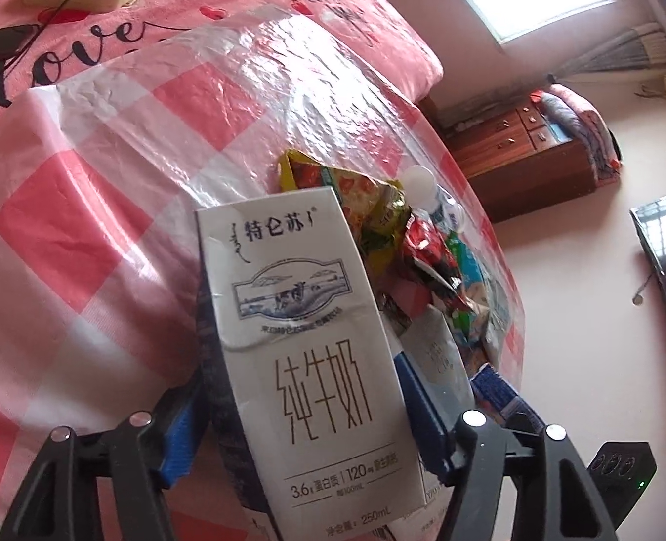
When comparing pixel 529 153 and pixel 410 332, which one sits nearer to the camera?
pixel 410 332

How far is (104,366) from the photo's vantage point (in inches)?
3.36

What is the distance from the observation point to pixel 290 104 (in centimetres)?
19.2

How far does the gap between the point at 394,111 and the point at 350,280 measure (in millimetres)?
280

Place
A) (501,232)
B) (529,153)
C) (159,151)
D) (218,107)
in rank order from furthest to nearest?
(501,232) > (529,153) > (218,107) > (159,151)

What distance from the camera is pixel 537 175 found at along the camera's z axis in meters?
1.21

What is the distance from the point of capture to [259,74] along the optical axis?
0.18m

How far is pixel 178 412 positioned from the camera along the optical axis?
7.2 cm

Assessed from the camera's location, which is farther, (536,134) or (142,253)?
(536,134)

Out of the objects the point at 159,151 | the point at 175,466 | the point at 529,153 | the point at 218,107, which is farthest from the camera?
the point at 529,153

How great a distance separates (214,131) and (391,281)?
130 mm

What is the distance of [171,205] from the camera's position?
12.1cm

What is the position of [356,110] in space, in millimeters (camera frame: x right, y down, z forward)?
(24, -146, 249)

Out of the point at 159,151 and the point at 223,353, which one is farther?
the point at 159,151

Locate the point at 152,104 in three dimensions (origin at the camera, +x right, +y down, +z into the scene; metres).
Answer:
(-0.093, -0.089, 0.121)

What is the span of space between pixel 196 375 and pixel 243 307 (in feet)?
0.11

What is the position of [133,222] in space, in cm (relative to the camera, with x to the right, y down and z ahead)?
(-8.3, -2.1, 10.6)

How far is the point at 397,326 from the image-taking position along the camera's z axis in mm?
179

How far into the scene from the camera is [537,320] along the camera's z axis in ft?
3.01

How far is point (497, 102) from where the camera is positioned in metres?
1.83

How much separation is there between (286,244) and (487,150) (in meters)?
1.82

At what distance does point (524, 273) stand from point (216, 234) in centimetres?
135.1

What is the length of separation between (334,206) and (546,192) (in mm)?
1626
